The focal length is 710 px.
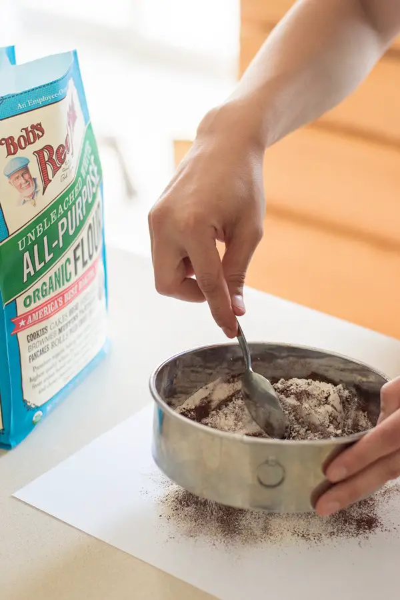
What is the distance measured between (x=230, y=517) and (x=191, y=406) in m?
0.13

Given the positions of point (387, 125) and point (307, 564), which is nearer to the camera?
point (307, 564)

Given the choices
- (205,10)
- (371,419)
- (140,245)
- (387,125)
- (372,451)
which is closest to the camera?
(372,451)

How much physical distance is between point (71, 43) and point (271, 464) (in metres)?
1.89

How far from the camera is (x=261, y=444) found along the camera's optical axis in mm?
548

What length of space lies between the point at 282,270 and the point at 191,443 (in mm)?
1203

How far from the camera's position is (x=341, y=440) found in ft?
1.84

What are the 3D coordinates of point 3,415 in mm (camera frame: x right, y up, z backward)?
(-207, -122, -744)

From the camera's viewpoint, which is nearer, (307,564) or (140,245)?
(307,564)

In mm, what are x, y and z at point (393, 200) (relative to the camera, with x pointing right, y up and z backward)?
(405, 209, -1486)

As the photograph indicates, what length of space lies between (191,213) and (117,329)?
36 centimetres

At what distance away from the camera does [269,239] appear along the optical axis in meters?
1.72

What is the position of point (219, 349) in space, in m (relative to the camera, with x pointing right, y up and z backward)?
(0.02, -0.05, -0.74)

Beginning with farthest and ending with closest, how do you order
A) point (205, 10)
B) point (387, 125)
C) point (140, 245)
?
point (140, 245)
point (205, 10)
point (387, 125)

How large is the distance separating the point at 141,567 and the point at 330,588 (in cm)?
16

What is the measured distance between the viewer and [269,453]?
0.55 meters

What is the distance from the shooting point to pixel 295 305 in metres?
1.07

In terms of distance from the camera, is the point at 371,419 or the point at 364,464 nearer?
the point at 364,464

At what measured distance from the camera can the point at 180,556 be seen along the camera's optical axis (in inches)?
23.8

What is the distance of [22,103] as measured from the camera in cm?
71

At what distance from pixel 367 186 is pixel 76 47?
109 centimetres

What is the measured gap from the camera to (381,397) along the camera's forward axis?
625mm

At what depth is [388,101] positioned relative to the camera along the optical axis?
1.41m
